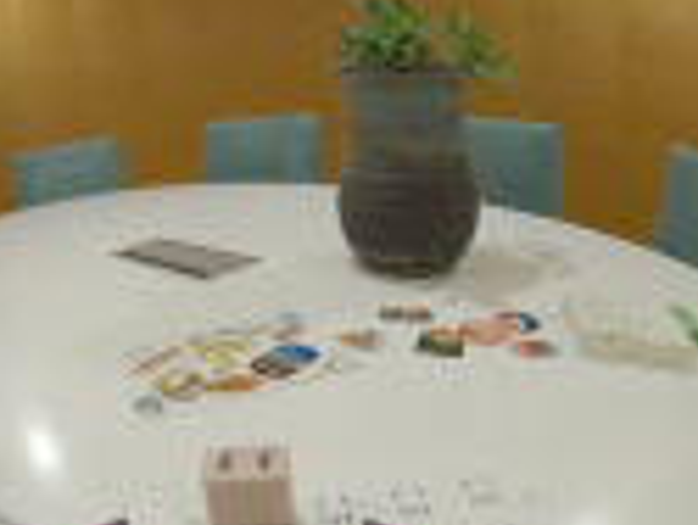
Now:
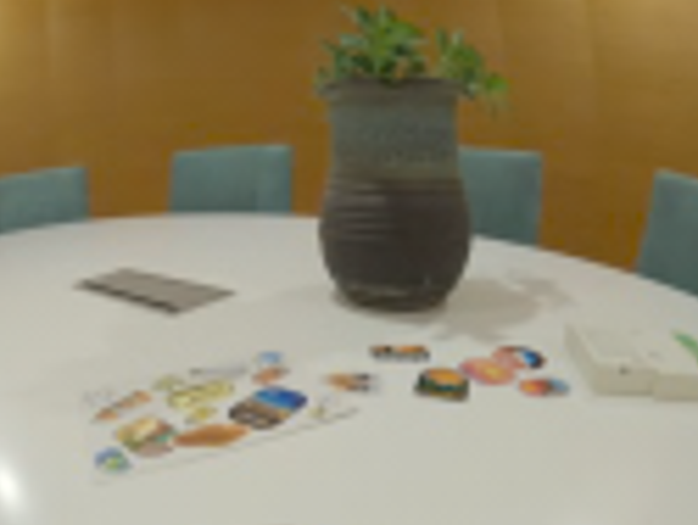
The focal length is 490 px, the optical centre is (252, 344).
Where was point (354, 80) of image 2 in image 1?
[365, 66]
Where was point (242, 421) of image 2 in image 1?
[261, 372]
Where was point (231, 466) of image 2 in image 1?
[250, 409]
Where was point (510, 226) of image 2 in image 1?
[531, 196]
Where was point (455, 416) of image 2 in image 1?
[450, 371]
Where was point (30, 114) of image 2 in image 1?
[61, 88]
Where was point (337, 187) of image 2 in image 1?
[352, 163]
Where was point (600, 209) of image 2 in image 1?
[624, 181]
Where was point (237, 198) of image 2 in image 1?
[267, 167]
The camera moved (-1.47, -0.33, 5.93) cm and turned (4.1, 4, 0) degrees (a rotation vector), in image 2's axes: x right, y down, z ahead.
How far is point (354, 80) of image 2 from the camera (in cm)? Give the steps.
Match in image 1: (365, 66)
Lens distortion: too large to triangulate
Estimated depth: about 47.9 cm
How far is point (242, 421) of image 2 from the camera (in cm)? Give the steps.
Match in image 1: (261, 372)
Lens distortion: small
Corrected for the turn = (261, 372) rotated by (-4.1, -4, 0) degrees = (227, 407)
Shift in x = 227 - 242 = -15 px
Pixels from centre = 227 - 252 = -25 px
Depth = (focal length * move right - pixels from centre * move ahead) / shift = (490 * (-1.47) - (-25) * 5.93) / (-15) = (-720.3 - (-148.25)) / (-15) = -572.05 / (-15) = 38.1 cm
